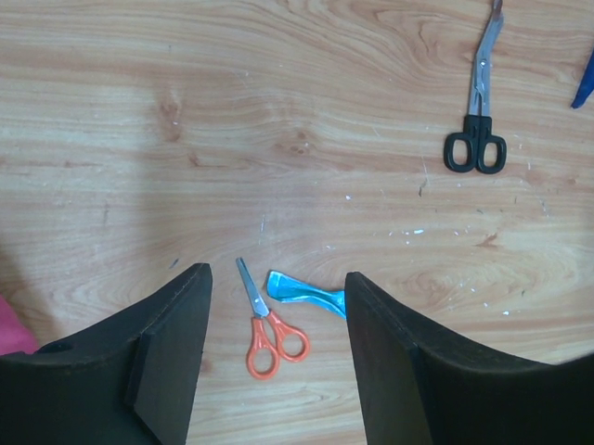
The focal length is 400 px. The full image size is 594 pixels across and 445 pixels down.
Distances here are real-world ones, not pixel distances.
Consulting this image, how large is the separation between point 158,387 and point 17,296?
202 millimetres

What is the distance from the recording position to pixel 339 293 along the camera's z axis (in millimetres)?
302

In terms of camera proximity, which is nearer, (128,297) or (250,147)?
(128,297)

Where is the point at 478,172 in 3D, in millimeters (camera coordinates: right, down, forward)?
(154, -42, 348)

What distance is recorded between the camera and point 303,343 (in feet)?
0.989

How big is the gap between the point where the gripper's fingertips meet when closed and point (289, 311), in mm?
153

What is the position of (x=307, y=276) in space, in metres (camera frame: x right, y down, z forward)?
(0.008, 0.040, 0.299)

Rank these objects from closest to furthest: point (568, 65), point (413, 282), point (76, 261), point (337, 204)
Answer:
1. point (76, 261)
2. point (337, 204)
3. point (413, 282)
4. point (568, 65)

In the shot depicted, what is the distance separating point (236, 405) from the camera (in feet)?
0.939

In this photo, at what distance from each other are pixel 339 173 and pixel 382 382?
22.0 centimetres

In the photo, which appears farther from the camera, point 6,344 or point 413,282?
point 413,282

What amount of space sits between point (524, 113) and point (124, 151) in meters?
0.333

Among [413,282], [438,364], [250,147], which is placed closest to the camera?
[438,364]

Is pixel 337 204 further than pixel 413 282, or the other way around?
pixel 413 282

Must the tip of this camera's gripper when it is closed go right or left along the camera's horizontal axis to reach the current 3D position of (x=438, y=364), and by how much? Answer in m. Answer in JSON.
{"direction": "right", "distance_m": 0.030}

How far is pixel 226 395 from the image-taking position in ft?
0.930

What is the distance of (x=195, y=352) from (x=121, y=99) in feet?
0.612

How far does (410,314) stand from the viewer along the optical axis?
10.0 centimetres

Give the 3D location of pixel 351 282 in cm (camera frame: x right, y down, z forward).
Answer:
(1.9, 2.1, 13.9)

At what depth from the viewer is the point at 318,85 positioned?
29.0cm

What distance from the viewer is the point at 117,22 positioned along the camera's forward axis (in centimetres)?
24.0

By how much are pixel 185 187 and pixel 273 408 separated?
175mm

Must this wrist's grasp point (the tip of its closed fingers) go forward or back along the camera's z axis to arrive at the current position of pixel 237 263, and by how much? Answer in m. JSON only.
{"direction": "forward", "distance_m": 0.130}

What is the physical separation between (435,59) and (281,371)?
27.1cm

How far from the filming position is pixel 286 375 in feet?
0.980

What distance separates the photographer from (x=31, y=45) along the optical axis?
22.5cm

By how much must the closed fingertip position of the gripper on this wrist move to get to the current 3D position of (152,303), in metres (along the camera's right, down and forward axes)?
(-0.030, 0.001, -0.047)
